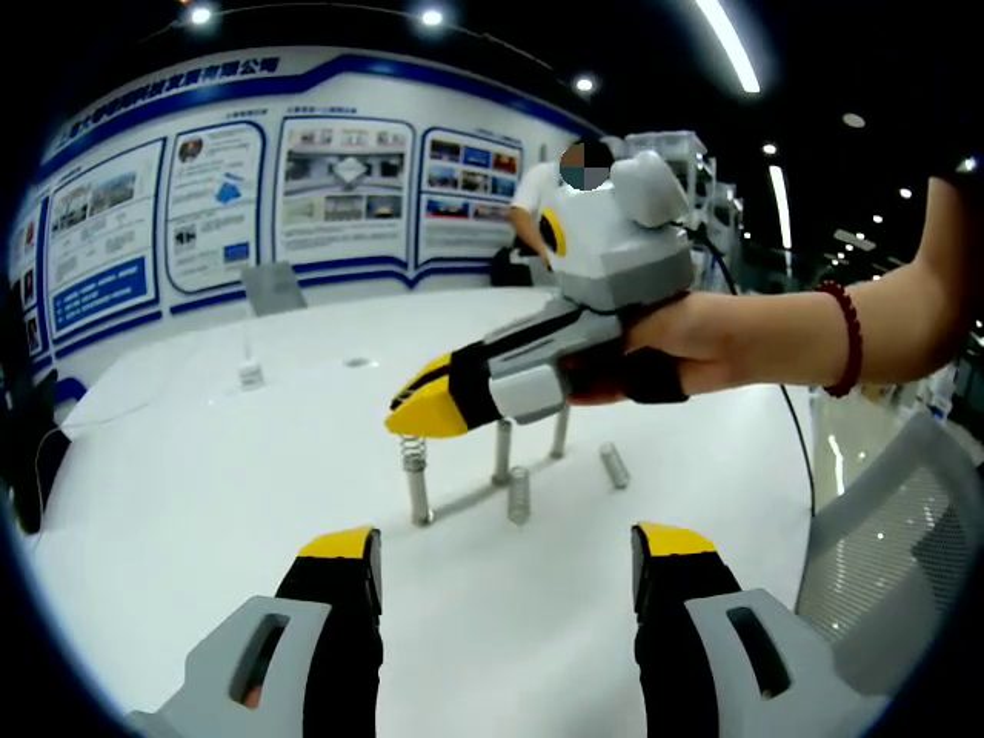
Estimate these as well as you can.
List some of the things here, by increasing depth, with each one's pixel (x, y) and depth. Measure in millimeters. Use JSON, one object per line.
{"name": "metal cylinder", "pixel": [414, 472], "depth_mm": 192}
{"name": "metal cylinder", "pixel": [518, 498], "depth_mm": 233}
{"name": "metal cylinder", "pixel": [501, 474], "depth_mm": 254}
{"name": "metal cylinder", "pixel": [615, 468], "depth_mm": 269}
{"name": "metal cylinder", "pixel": [561, 423], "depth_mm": 285}
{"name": "gray mesh chair", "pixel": [274, 288], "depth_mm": 1151}

